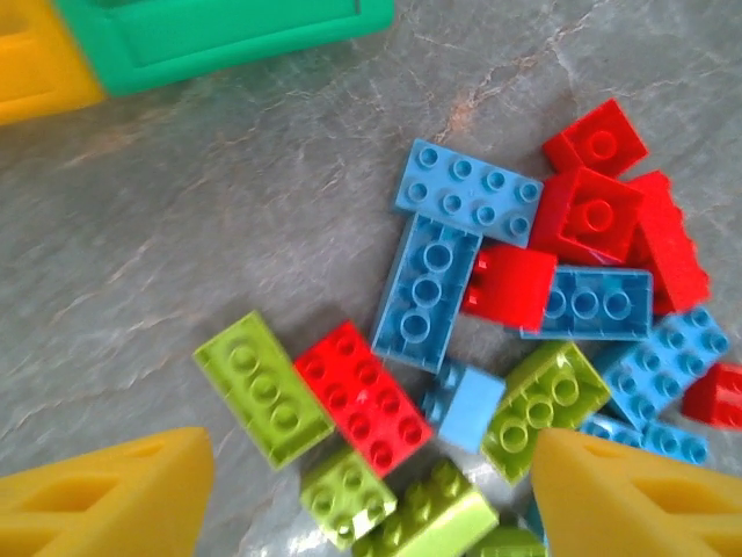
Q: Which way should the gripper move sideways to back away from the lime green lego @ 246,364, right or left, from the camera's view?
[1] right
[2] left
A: [1]
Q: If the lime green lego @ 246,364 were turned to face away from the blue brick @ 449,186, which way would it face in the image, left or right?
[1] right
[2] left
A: [2]
